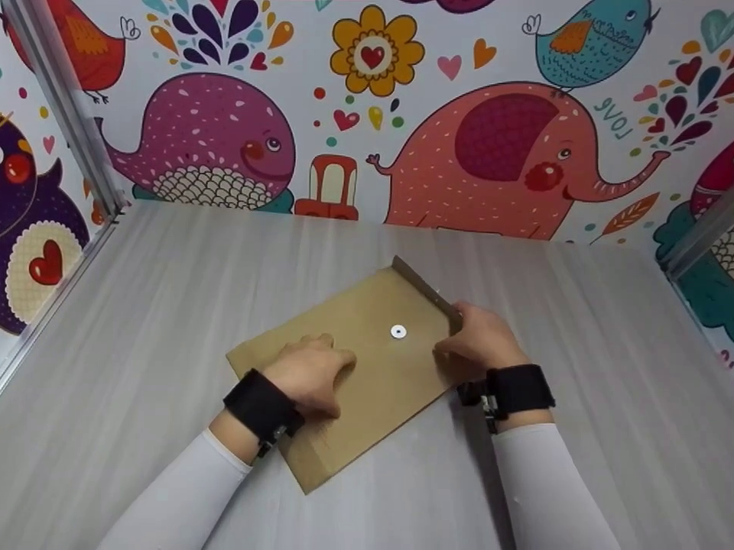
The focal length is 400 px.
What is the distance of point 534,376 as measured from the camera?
519mm

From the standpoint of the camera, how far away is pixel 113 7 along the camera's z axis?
564 millimetres

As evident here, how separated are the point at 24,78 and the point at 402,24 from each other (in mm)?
599

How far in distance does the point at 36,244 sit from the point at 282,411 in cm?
55.7

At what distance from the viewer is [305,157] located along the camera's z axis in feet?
2.460

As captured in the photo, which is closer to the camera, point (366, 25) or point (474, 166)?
point (366, 25)

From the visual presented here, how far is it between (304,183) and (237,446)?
0.520 m

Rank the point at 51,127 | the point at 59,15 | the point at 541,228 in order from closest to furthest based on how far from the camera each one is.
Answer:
1. the point at 59,15
2. the point at 51,127
3. the point at 541,228

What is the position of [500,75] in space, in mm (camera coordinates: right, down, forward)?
(206, -311, 640)

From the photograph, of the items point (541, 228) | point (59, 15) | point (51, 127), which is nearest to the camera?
point (59, 15)

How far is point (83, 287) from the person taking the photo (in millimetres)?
658

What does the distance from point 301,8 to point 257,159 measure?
27.3cm

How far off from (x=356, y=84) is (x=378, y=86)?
3.6 cm

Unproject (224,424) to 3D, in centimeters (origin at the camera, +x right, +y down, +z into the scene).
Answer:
(-15.9, 16.5, 43.1)

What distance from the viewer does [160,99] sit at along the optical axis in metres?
0.669

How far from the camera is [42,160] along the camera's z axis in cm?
63.7

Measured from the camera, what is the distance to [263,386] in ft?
1.473

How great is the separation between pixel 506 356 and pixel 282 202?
532 millimetres

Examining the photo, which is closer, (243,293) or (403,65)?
(403,65)

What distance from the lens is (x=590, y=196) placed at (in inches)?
31.42

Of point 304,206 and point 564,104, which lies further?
point 304,206

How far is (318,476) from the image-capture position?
0.505 metres

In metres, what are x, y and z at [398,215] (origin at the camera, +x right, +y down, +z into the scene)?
(0.063, -0.125, 0.842)
